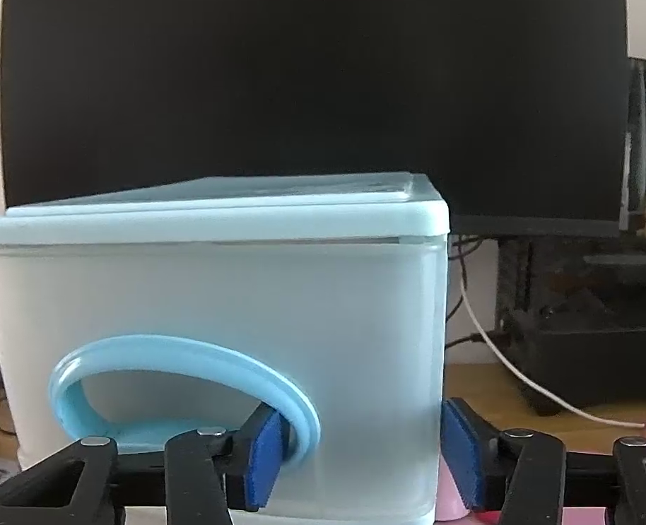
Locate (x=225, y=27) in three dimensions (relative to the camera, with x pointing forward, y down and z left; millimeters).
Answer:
(406, -195, 83)

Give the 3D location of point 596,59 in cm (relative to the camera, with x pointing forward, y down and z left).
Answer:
(39.2, -18.0, -23.3)

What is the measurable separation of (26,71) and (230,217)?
17.02 inches

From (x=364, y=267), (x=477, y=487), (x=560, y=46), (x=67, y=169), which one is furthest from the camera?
(x=67, y=169)

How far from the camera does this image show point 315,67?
0.41 metres

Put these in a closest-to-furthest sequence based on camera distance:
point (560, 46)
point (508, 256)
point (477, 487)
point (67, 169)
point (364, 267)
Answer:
point (477, 487) < point (364, 267) < point (560, 46) < point (67, 169) < point (508, 256)

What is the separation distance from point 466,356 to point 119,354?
643 millimetres

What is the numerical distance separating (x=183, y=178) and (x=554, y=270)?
431 millimetres

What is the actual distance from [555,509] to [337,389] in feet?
0.23

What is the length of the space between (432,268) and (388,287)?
0.01 metres

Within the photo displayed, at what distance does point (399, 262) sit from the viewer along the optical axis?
12.0 centimetres

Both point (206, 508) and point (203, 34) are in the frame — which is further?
point (203, 34)

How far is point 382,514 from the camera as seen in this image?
0.434ft

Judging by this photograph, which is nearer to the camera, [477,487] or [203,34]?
[477,487]

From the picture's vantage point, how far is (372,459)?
130mm

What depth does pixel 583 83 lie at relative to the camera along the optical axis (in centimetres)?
39.8

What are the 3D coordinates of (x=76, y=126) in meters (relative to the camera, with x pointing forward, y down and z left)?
(0.433, -0.123, 0.224)

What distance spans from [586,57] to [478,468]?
41.9 centimetres

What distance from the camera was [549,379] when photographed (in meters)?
0.58

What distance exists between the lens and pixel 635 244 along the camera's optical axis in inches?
22.58

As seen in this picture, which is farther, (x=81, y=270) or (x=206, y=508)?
(x=81, y=270)

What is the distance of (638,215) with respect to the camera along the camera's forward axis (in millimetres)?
565

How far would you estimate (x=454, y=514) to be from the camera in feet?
1.32
